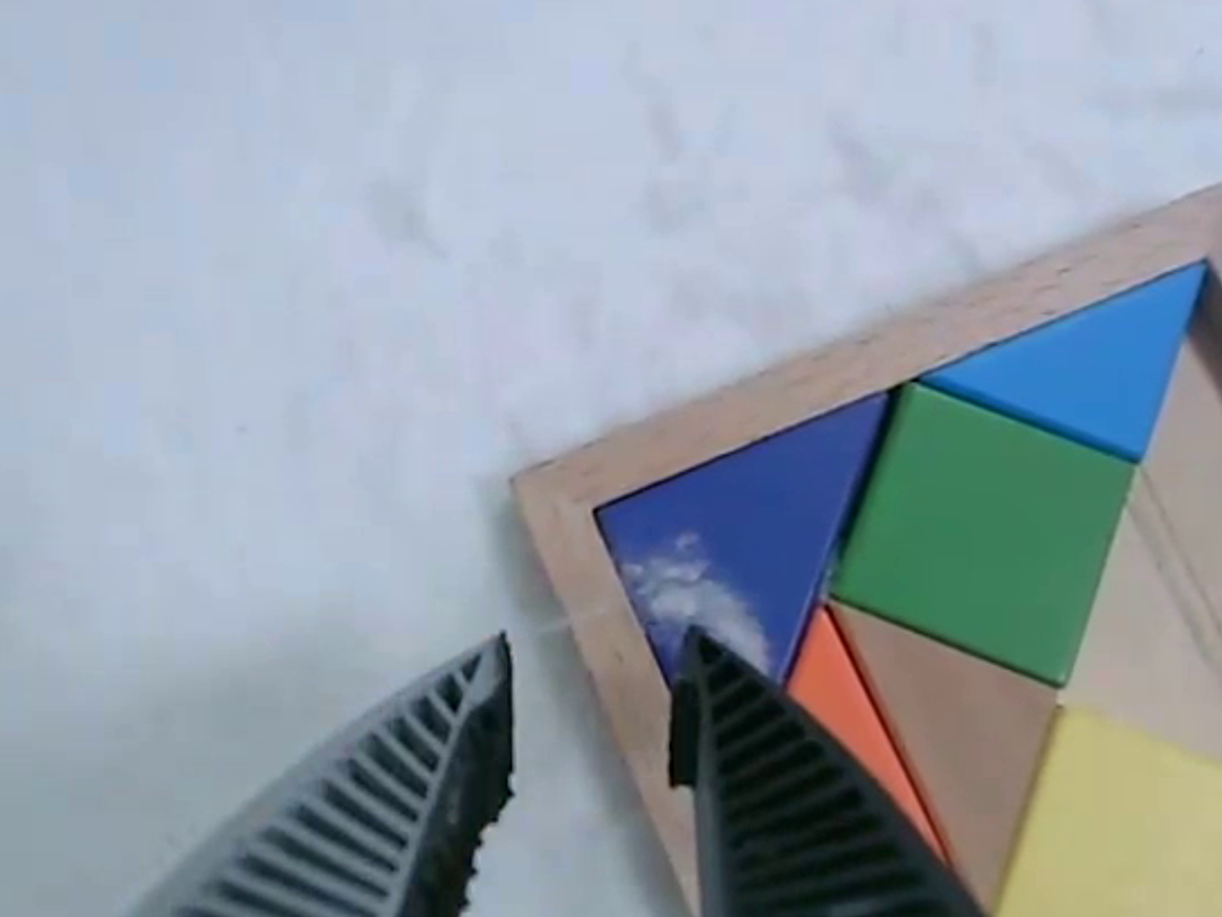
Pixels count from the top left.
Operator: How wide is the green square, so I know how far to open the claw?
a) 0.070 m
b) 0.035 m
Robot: b) 0.035 m
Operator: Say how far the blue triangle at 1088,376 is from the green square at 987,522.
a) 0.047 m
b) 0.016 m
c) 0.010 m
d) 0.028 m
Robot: d) 0.028 m
